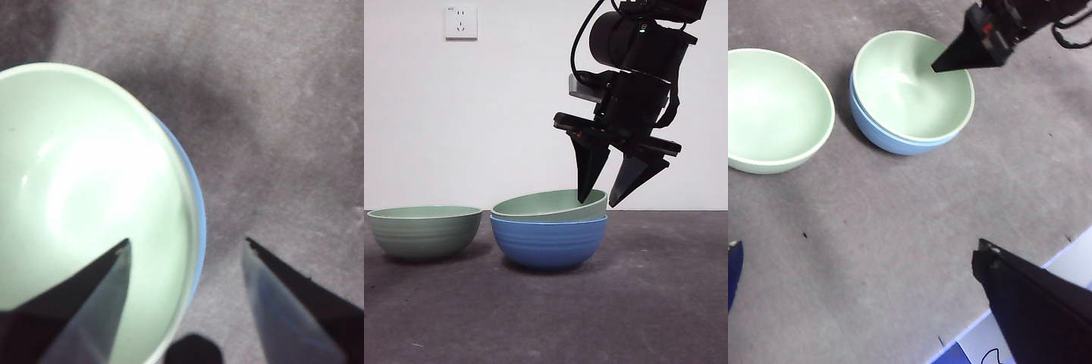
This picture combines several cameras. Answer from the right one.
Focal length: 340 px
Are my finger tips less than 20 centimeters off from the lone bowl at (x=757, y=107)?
no

